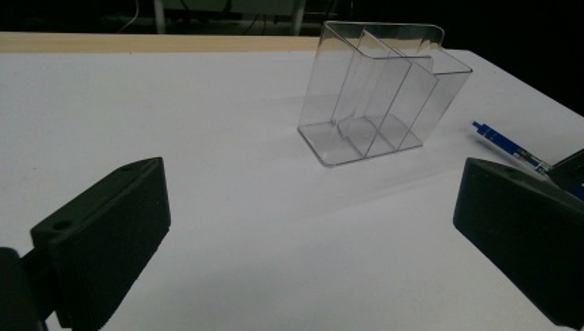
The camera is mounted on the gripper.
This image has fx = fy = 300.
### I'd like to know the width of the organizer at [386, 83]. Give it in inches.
Something like 5.2 inches.

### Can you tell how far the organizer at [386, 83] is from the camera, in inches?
Its depth is about 8.4 inches.

